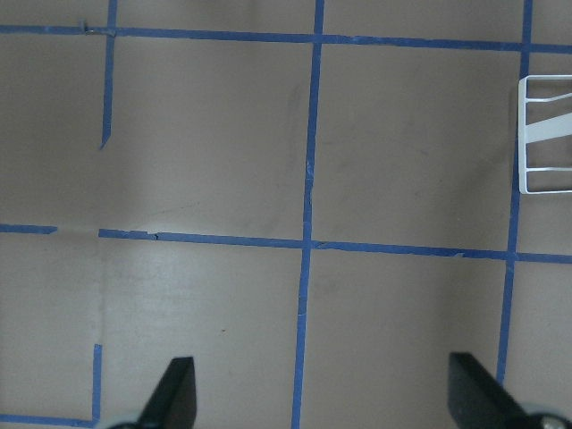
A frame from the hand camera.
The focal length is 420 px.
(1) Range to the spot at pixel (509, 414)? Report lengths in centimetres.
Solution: 10.9 centimeters.
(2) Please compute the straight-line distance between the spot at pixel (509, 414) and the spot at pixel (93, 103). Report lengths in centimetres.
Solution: Roughly 51.6 centimeters in a straight line.
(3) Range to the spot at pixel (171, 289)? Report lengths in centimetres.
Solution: Looks like 50.2 centimeters.
